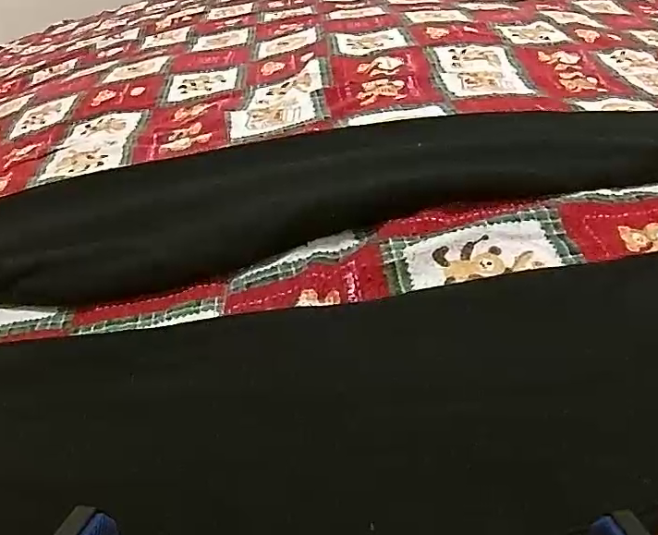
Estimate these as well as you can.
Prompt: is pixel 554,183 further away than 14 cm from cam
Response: yes

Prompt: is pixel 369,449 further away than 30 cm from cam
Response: no

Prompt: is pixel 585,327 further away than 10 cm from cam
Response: yes

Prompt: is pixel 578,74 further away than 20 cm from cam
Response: yes

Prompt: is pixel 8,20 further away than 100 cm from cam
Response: yes

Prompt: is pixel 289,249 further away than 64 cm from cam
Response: no

